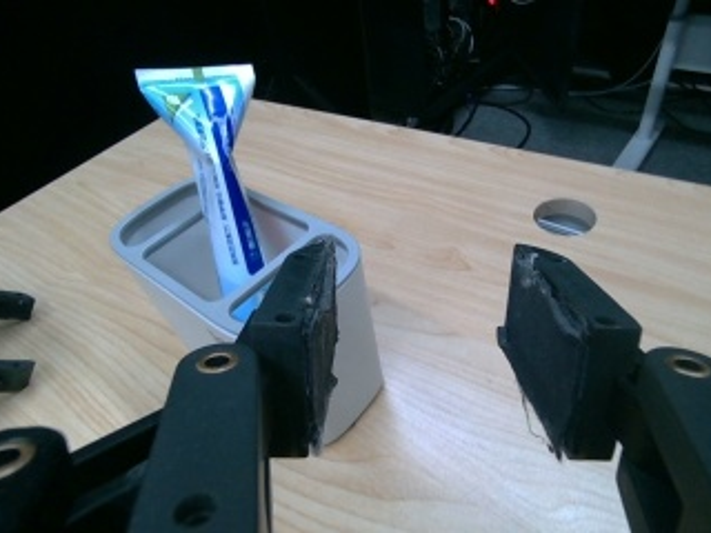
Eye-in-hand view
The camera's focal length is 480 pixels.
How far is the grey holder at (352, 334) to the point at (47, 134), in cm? 94.7
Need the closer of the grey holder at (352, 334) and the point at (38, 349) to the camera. grey holder at (352, 334)
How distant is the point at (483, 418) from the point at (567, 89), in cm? 149.7
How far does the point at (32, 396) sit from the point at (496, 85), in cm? 202.7
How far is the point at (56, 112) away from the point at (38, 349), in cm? 74.1
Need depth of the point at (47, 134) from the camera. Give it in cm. 94.1
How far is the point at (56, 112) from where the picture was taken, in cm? 94.8
